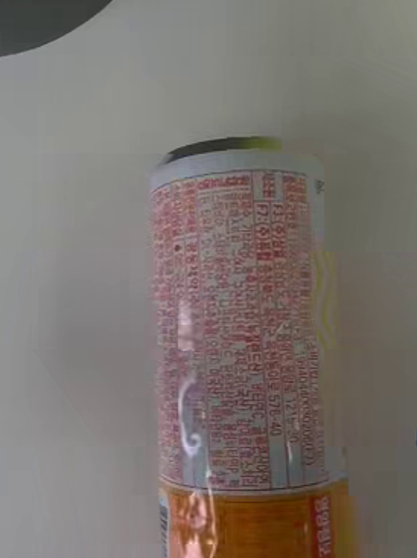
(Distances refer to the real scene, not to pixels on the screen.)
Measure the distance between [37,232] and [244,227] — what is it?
10.5 cm

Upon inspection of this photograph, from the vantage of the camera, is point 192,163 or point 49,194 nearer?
point 192,163

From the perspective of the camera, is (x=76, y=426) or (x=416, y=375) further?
(x=76, y=426)

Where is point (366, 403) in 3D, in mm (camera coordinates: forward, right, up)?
(185, 48, -38)

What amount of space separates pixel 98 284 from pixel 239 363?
86mm

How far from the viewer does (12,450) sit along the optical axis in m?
0.218

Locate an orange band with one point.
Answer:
(250, 418)

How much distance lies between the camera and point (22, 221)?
0.739ft

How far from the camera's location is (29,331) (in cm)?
22.0

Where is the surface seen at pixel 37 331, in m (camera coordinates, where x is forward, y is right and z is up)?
(0.219, -0.063, -0.019)

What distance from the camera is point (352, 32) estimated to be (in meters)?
0.195

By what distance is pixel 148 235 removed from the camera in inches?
8.26

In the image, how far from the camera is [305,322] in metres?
0.149

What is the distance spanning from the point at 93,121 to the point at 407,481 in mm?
161

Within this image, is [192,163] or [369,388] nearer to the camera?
[192,163]

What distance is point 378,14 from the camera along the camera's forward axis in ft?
0.634

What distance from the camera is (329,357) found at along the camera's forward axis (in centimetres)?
15.4

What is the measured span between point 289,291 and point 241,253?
0.050 ft
